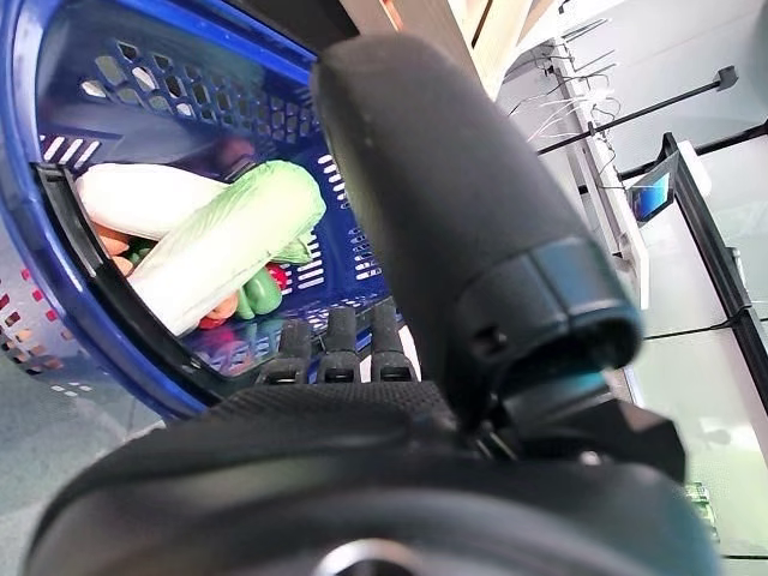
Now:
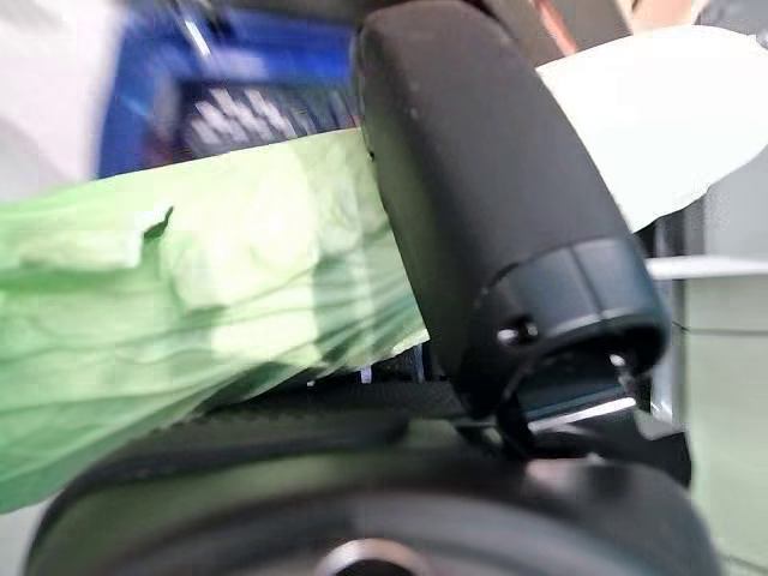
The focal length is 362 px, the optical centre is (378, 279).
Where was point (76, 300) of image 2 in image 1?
out of view
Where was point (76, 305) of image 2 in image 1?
out of view
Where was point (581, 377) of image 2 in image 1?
on the gripper
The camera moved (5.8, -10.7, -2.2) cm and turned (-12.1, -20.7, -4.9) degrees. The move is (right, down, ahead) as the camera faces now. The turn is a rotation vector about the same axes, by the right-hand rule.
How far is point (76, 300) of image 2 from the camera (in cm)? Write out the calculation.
In image 1: out of view, so can't triangulate
Estimated depth ~ 9.2 cm
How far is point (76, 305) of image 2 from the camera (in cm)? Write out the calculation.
In image 1: out of view, so can't triangulate
Estimated depth ~ 9.2 cm
